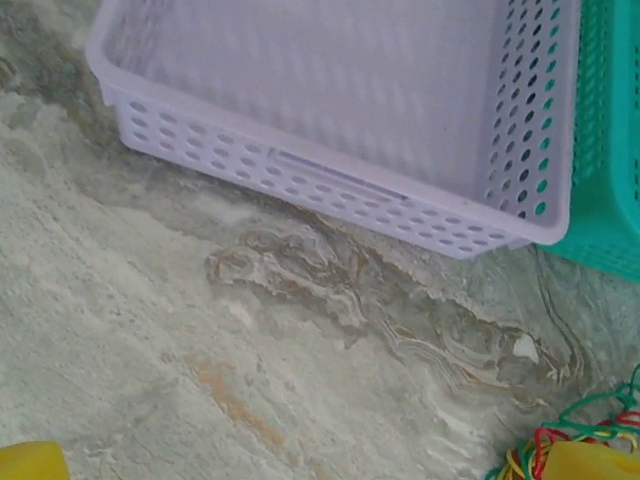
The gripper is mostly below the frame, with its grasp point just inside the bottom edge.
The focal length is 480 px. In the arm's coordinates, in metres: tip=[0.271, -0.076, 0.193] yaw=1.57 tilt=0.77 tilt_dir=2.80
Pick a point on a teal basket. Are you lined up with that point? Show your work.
Teal basket: at (626, 202)
Going straight down, the gripper lands at: (203, 439)
Gap right in the image ≈ 0.194 m
Gap up in the image ≈ 0.116 m
Image right, in the arm's axes = (cos(yaw), sin(yaw)) = (cos(1.57), sin(1.57)) = (0.001, 1.000)
Image up, in the arm's axes = (-sin(yaw), cos(yaw)) = (-1.000, 0.001)
Move = gap right × image right + gap up × image up = 0.194 × (0.001, 1.000) + 0.116 × (-1.000, 0.001) = (-0.116, 0.194) m
Target = tip + move = (0.271, -0.076) + (-0.116, 0.194) = (0.155, 0.118) m
Distance to move = √((-0.116)² + 0.194²) = 0.226 m
Lined up (within 0.02 m)? 0.226 ≥ 0.02, so no
